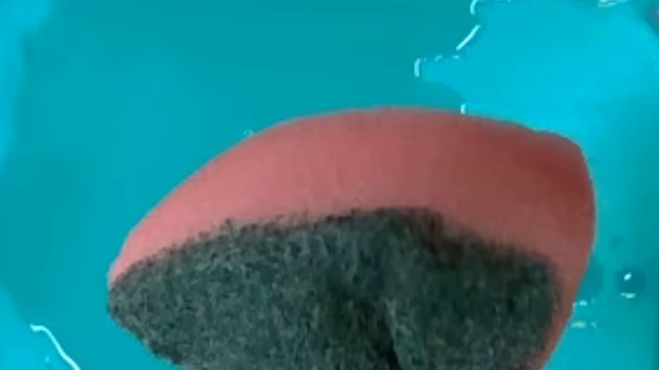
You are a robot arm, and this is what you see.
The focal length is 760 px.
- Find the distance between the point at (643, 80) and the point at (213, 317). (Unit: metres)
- 0.24 metres
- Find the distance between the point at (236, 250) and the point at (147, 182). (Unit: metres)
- 0.33 metres
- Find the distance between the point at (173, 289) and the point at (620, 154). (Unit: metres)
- 0.23 metres
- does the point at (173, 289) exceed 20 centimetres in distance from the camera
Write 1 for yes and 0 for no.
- 0
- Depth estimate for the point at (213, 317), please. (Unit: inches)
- 3 inches
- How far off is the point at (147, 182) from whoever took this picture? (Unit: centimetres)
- 40 centimetres
